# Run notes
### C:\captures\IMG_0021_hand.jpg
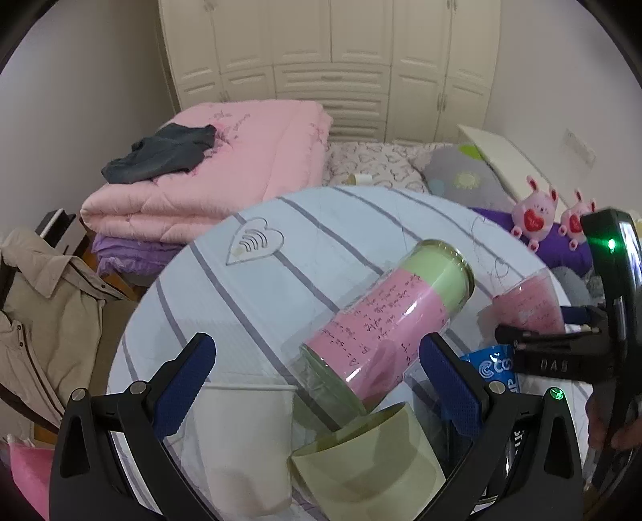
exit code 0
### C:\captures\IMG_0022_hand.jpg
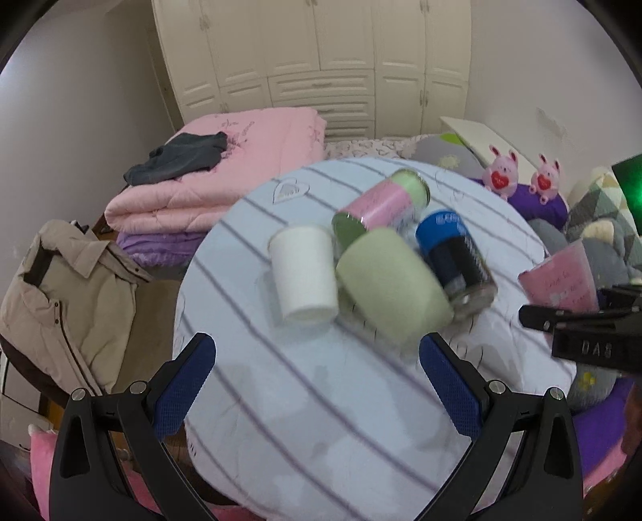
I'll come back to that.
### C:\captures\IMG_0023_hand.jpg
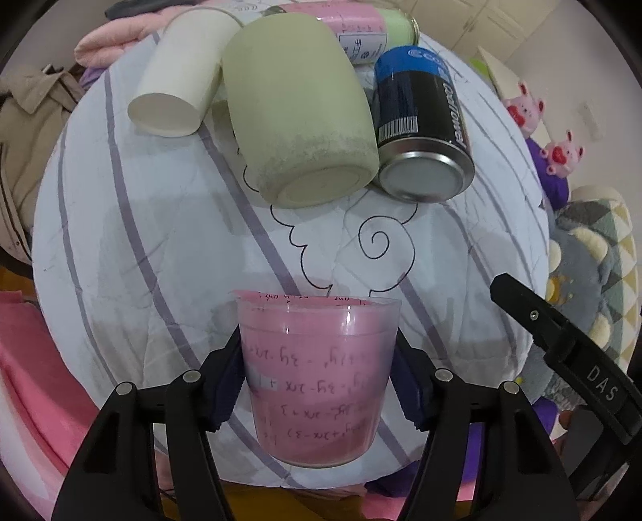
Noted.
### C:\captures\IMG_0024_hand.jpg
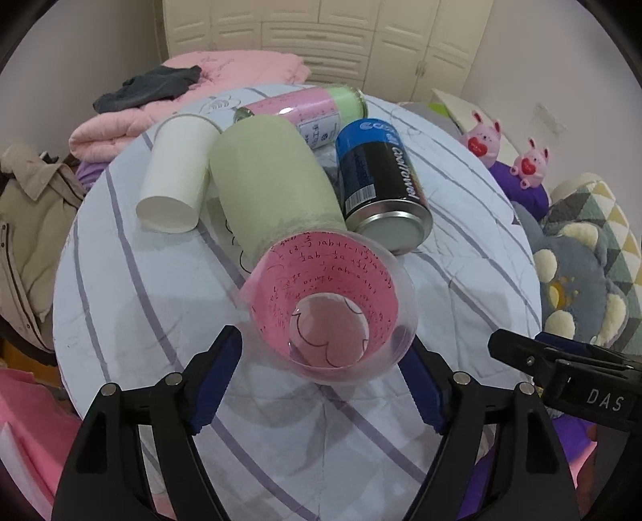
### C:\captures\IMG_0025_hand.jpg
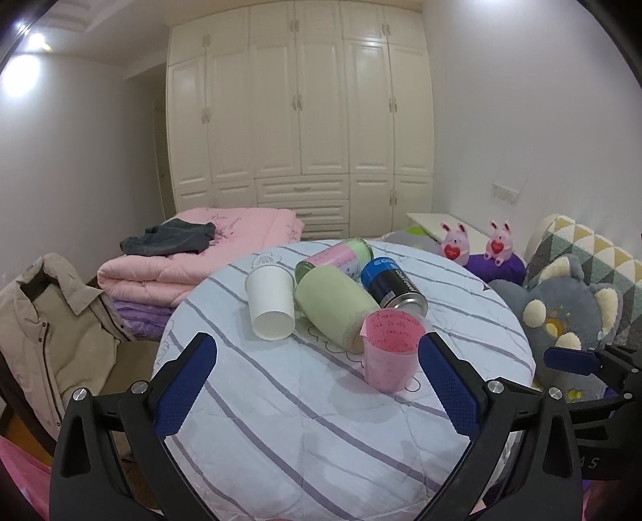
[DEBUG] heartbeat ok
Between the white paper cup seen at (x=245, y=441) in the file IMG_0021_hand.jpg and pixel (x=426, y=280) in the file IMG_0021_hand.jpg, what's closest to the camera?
white paper cup seen at (x=245, y=441) in the file IMG_0021_hand.jpg
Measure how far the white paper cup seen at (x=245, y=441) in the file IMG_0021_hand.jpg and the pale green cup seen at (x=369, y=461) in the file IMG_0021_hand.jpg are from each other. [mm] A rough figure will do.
64
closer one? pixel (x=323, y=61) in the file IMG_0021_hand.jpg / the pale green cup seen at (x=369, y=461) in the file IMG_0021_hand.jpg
pale green cup seen at (x=369, y=461) in the file IMG_0021_hand.jpg
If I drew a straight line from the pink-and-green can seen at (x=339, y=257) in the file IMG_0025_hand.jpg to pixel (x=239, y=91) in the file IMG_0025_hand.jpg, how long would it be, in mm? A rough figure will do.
1950
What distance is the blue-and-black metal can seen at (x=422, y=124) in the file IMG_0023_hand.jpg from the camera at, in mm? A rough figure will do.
101
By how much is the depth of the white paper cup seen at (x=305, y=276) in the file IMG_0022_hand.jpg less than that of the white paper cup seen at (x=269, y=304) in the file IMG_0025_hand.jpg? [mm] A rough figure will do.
61
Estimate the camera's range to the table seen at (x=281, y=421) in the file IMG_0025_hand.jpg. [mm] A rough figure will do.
187
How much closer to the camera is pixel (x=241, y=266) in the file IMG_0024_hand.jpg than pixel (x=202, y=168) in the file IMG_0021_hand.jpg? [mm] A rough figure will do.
502
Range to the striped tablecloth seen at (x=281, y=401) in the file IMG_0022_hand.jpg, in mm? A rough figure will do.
192
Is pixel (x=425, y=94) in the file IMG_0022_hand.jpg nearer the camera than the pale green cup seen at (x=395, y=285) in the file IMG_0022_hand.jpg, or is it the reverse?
pale green cup seen at (x=395, y=285) in the file IMG_0022_hand.jpg
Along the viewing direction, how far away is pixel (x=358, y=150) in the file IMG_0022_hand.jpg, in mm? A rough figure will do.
1334
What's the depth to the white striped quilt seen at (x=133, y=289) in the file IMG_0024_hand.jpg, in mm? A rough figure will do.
147
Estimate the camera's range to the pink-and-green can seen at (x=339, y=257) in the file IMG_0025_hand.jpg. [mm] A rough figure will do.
374
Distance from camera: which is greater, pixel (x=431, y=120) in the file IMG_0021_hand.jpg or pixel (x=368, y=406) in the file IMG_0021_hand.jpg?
pixel (x=431, y=120) in the file IMG_0021_hand.jpg
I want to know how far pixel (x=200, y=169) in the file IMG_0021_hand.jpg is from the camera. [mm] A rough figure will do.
669
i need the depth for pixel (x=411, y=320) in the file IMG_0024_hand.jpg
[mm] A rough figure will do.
93
